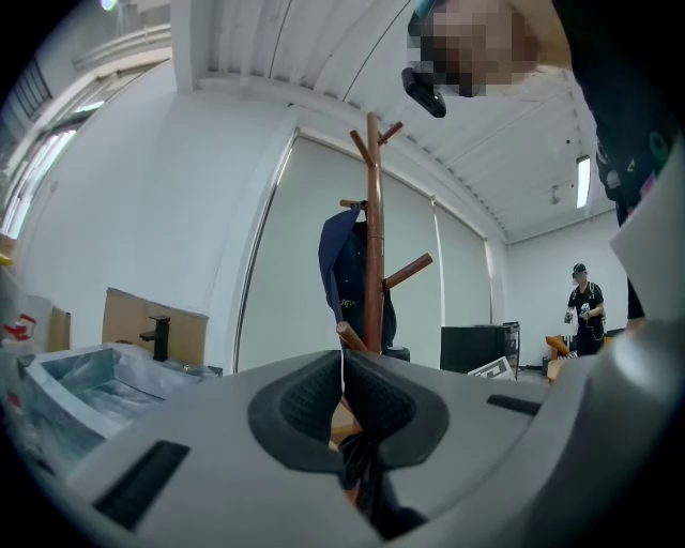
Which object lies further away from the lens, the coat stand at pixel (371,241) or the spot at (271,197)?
spot at (271,197)
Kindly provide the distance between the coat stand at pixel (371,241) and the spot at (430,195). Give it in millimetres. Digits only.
2194
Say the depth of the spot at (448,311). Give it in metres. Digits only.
1.691
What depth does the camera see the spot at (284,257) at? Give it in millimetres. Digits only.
1021
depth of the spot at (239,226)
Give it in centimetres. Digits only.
74.6
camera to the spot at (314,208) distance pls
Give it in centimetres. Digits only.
118.4
